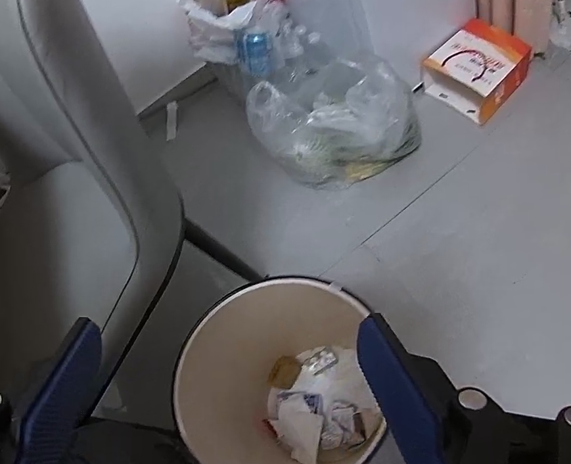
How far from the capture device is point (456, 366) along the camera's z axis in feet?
2.304

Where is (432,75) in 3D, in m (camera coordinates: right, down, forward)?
(0.397, -0.398, 0.955)

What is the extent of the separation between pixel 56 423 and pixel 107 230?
1.615 feet

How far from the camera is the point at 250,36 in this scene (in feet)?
2.740

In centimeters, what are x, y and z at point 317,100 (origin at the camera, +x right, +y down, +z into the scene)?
(7.6, -29.4, 87.7)

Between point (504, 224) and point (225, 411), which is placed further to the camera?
point (504, 224)

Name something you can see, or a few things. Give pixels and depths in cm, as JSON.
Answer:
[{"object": "white waste bin", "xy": [220, 320], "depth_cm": 45.2}, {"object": "grey chair", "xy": [70, 76], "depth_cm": 30.8}]

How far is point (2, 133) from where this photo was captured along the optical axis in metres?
0.574

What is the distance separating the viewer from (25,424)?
6.2cm

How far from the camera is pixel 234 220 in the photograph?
3.314 feet

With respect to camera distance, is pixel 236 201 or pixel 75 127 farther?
pixel 236 201

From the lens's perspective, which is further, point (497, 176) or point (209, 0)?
point (209, 0)

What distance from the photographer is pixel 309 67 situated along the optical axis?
961mm

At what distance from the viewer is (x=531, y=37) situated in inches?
34.12

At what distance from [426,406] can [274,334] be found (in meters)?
0.477

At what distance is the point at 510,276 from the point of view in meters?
0.742

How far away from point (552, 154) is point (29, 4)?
1.043 metres
